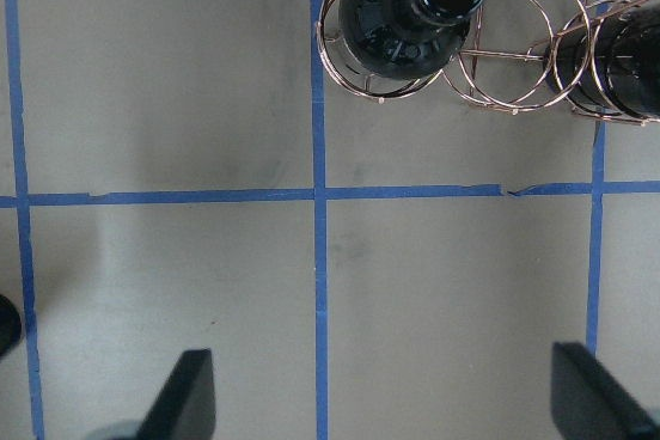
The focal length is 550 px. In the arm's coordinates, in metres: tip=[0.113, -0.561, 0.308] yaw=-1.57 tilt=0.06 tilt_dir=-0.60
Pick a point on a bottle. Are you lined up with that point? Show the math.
Bottle: pixel (410, 0)
Where the gripper would land: (340, 207)
Gap right in the image ≈ 0.020 m
Gap up in the image ≈ 0.116 m
Image right, in the arm's axes = (cos(yaw), sin(yaw)) = (cos(-1.57), sin(-1.57)) = (0.001, -1.000)
Image up, in the arm's axes = (-sin(yaw), cos(yaw)) = (1.000, 0.001)
Move = gap right · image right + gap up · image up = 0.020 · (0.001, -1.000) + 0.116 · (1.000, 0.001) = (0.116, -0.020) m
Target = tip + move = (0.113, -0.561) + (0.116, -0.020) = (0.229, -0.581) m
Length of the move = √(0.116² + (-0.020)²) = 0.118 m
Lined up (within 0.02 m)? 0.118 ≥ 0.02, so no
